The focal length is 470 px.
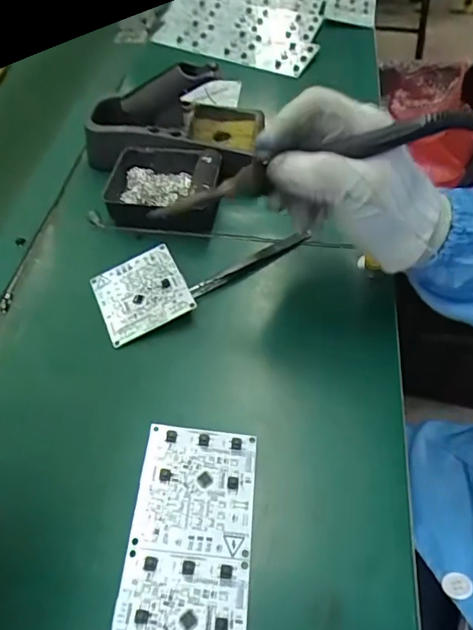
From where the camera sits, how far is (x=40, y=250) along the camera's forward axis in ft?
1.33

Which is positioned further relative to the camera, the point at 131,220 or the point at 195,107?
the point at 195,107

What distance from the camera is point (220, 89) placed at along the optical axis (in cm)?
55.8

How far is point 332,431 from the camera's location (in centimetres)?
45.2

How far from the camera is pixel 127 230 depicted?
0.42m

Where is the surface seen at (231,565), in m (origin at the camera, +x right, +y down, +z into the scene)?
(-0.003, 0.136, 0.257)

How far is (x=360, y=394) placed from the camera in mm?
437

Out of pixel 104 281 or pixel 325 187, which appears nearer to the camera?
pixel 325 187

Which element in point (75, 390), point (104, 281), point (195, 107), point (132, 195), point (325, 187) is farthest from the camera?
point (195, 107)

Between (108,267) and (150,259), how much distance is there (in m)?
0.04

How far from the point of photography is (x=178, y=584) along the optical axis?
249 millimetres

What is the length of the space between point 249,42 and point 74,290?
44.3 cm

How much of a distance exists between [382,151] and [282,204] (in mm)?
66

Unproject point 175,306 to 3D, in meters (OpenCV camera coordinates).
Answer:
(-0.045, -0.006, 0.352)

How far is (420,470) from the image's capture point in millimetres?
427

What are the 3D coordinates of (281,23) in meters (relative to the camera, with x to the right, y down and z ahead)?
(0.062, -0.401, 0.653)

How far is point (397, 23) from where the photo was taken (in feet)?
6.36

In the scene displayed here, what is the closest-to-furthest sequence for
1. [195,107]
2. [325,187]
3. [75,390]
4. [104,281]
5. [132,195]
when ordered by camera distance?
[325,187] < [75,390] < [104,281] < [132,195] < [195,107]

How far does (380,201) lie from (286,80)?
1.249ft

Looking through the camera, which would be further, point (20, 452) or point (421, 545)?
point (421, 545)

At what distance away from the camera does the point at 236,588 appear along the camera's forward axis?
0.25m

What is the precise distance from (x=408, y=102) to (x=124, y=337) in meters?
0.91

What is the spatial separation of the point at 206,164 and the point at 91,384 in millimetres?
211
